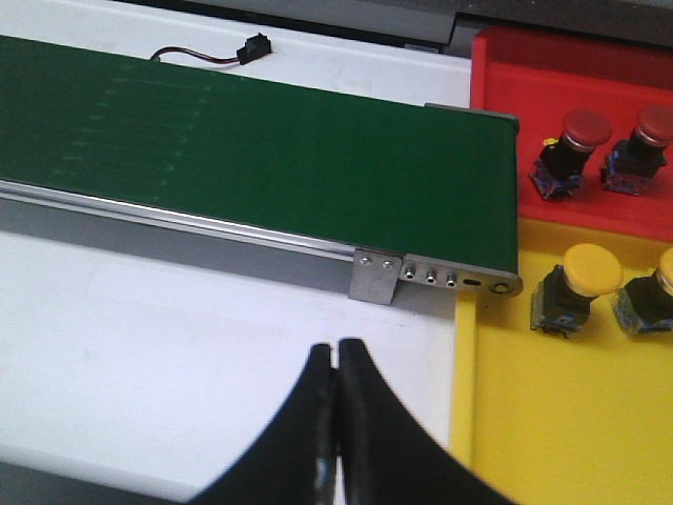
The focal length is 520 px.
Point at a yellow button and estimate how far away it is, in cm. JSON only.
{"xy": [592, 267], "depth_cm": 33.7}
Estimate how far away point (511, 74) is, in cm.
56.7
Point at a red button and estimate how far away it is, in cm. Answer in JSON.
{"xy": [585, 126], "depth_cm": 41.0}
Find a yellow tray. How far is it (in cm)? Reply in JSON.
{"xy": [562, 421], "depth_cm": 35.5}
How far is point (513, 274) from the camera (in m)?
0.34
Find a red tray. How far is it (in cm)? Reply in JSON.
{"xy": [536, 76], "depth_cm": 56.4}
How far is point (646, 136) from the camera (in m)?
0.42
